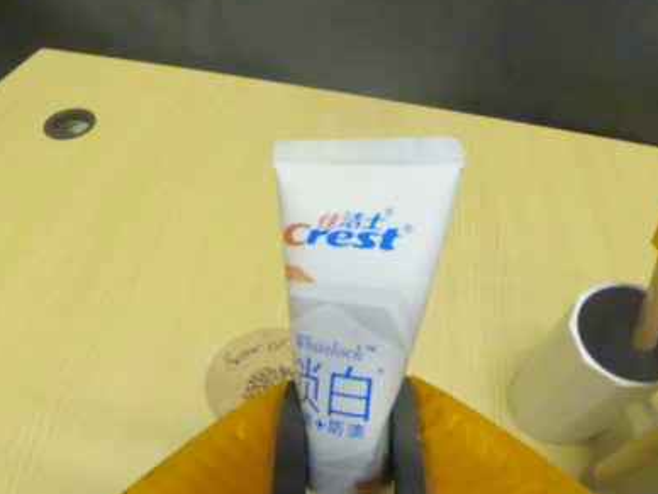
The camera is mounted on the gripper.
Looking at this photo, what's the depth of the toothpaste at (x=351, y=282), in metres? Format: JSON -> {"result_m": 0.10}
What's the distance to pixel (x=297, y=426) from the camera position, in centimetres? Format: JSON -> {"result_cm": 12}
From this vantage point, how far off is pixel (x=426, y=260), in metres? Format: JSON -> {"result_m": 0.10}
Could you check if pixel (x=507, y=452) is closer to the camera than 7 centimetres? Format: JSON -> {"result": false}
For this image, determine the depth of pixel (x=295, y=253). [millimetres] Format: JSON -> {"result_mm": 101}
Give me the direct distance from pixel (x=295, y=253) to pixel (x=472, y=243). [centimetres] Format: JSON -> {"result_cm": 41}
